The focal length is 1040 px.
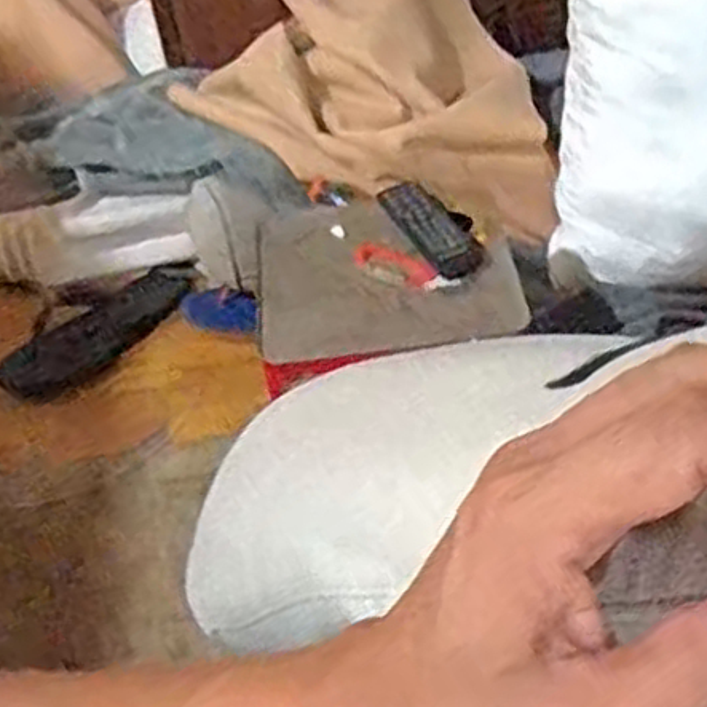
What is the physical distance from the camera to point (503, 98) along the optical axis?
122.5 centimetres

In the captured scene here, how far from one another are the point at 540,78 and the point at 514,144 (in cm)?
18.8

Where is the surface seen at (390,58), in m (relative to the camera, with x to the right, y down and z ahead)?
(0.045, -0.344, 1.247)

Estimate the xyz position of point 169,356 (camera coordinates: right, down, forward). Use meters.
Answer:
(-0.221, 0.006, 1.285)

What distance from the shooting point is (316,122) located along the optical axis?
4.199 feet

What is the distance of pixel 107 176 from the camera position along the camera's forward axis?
52.91 inches

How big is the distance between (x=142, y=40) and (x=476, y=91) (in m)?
0.603

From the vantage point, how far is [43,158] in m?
1.401

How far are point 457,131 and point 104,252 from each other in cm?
48.3

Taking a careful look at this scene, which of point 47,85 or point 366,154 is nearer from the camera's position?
point 366,154

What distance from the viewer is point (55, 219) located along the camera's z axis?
1.374 metres

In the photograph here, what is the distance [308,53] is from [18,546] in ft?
2.119

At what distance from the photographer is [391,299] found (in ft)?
3.083

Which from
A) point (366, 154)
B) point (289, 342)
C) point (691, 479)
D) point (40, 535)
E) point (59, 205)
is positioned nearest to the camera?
point (691, 479)

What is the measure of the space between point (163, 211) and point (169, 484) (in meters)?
0.405

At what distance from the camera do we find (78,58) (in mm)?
1557

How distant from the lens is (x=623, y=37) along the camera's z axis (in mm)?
1089

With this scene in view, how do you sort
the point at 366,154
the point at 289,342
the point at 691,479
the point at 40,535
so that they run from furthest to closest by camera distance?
the point at 366,154
the point at 40,535
the point at 289,342
the point at 691,479

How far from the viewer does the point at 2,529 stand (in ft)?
3.606

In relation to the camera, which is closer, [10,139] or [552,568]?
[552,568]

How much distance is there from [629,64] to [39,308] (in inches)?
30.67

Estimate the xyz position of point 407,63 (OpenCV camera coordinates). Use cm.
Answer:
(6.6, -33.8, 124.3)

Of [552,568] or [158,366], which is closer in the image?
[552,568]
